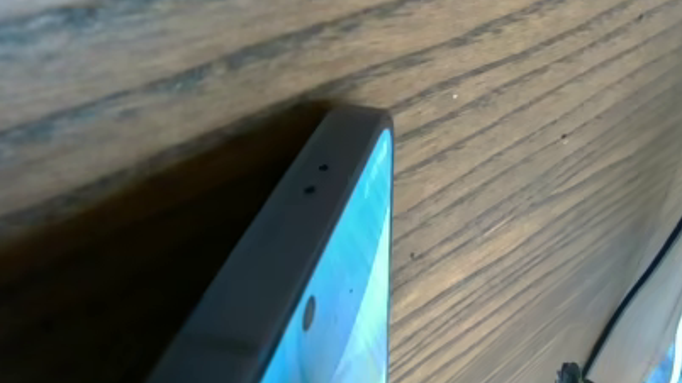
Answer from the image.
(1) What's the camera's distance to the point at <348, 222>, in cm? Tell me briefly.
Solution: The estimated depth of the point at <348, 222> from the camera is 6.7 cm.
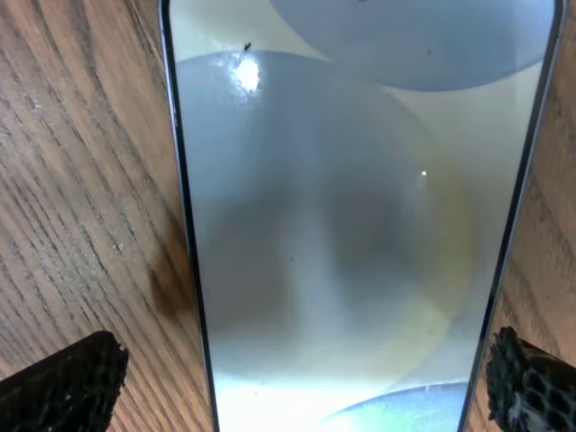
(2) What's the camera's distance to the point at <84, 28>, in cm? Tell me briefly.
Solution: The estimated depth of the point at <84, 28> from the camera is 8.3 cm.
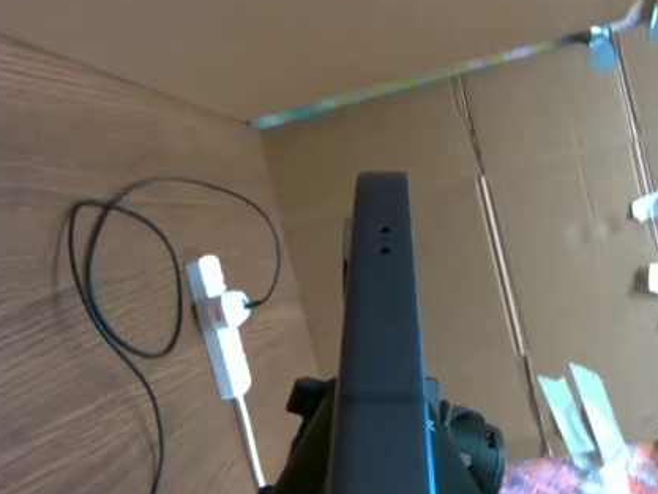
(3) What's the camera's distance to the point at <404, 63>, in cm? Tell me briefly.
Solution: The estimated depth of the point at <404, 63> from the camera is 90.5 cm.
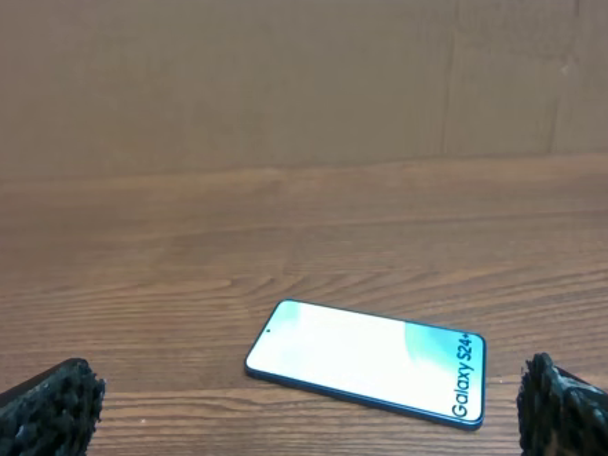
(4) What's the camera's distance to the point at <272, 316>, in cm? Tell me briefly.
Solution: The estimated depth of the point at <272, 316> from the camera is 34.8 cm.
